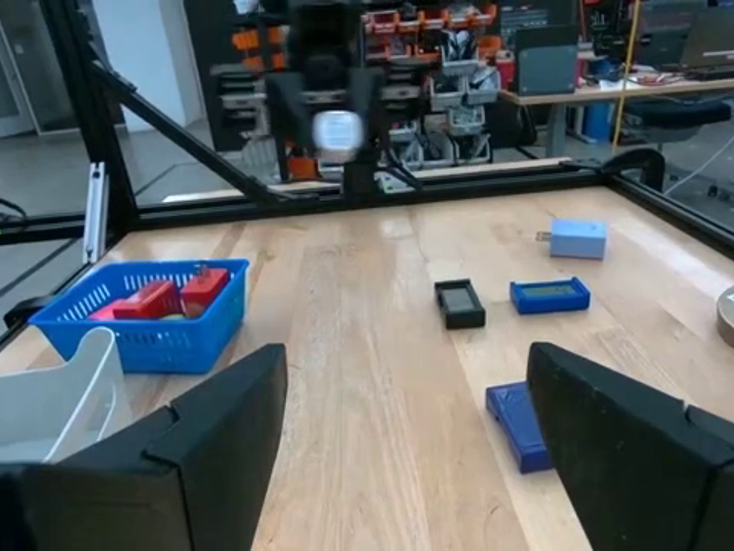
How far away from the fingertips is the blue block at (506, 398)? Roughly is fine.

Approx. 9 inches.

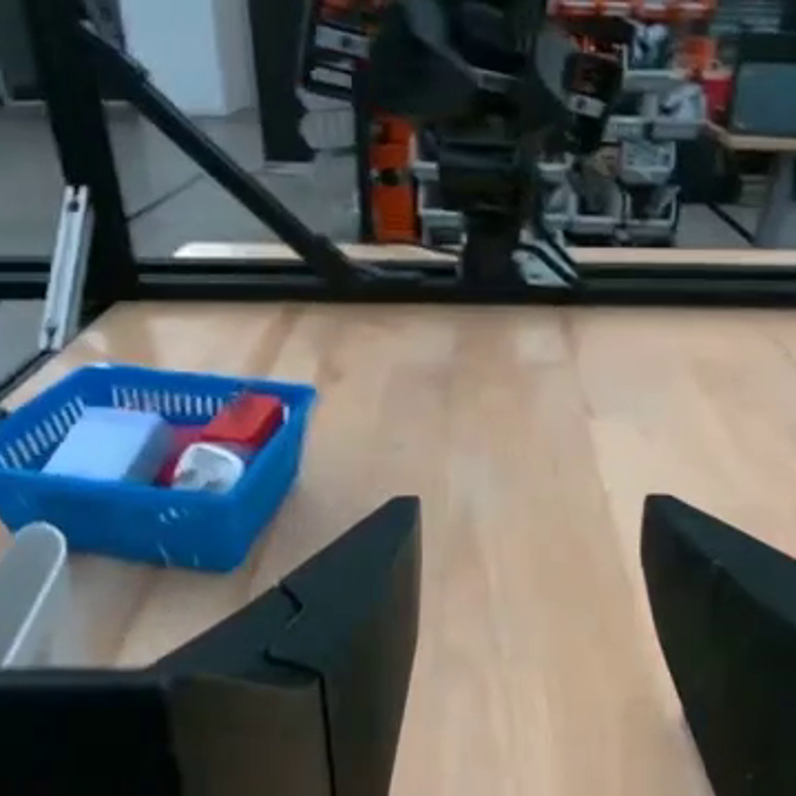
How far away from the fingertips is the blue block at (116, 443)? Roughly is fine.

Approx. 12 inches.

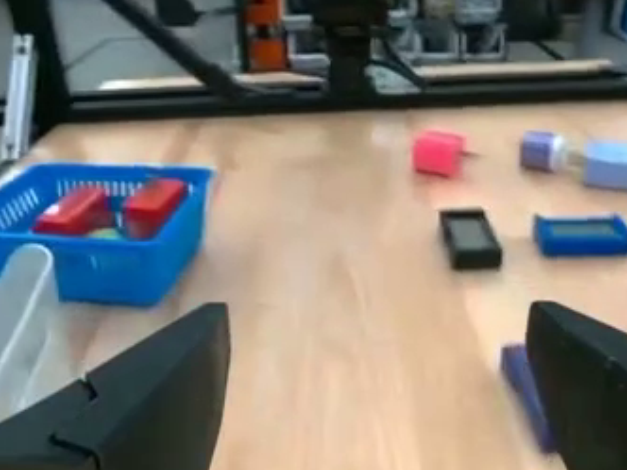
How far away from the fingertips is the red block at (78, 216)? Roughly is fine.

Approx. 14 inches.

